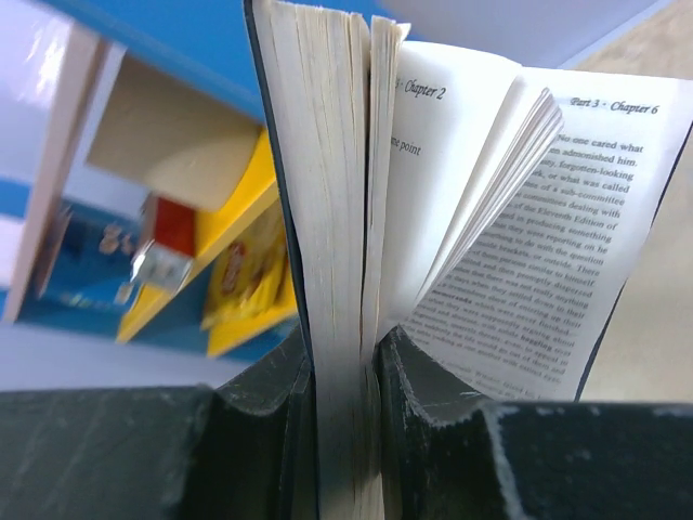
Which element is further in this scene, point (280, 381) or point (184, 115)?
point (184, 115)

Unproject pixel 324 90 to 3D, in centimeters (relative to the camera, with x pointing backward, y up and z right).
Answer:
(-9.0, 3.7, -0.7)

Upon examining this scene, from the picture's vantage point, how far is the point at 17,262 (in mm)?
401

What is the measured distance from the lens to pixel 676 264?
0.327 m

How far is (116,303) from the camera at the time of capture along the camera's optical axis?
1.825ft

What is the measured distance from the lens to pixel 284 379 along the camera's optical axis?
87 mm

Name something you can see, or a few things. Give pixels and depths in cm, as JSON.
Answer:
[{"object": "page block", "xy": [344, 373], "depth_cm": 10.3}]

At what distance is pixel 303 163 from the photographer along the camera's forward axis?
0.300ft

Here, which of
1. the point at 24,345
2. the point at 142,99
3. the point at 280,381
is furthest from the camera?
the point at 24,345

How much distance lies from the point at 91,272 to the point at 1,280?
0.105 m

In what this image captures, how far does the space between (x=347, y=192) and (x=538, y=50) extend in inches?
18.45

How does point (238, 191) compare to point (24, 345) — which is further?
point (24, 345)

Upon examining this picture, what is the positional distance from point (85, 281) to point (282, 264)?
0.779 ft

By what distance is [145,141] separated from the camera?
1.013ft

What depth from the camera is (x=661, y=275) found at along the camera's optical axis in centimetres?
33.3

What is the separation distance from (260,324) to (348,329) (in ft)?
1.513

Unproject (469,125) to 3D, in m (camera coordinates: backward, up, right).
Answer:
(-0.127, 0.042, 0.034)

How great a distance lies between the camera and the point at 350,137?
95 millimetres
